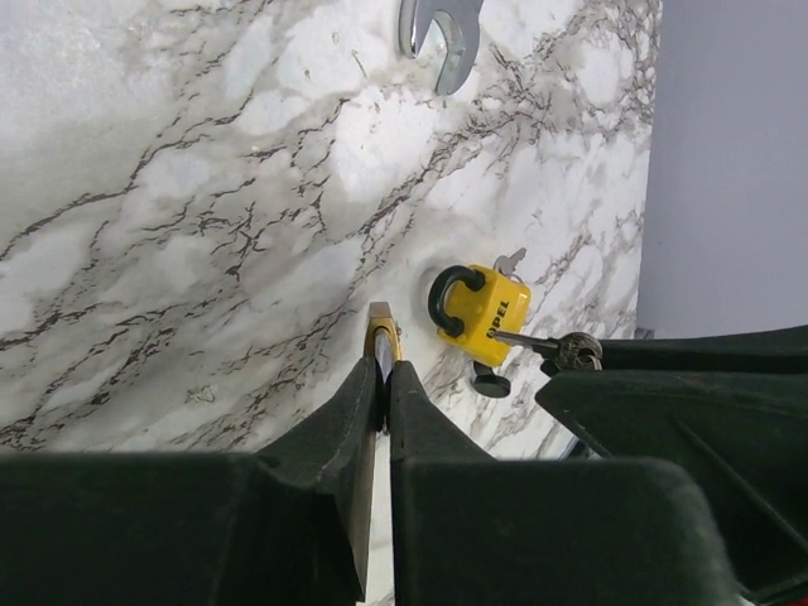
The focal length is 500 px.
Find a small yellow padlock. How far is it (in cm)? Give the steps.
Location: (475, 302)
Opposite edges: (457, 345), (494, 271)
Size in the image = √((494 - 457)² + (345 - 271)²) = 83 px
True size ≈ 4.3 cm
Distance = focal length × true size / size in the image = 500 × 4.3 / 83 = 25.9 cm
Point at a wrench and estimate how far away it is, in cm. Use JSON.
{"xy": [458, 43], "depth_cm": 22.0}
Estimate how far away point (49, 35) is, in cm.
11.5
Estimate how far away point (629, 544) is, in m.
0.03
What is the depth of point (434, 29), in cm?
21.2
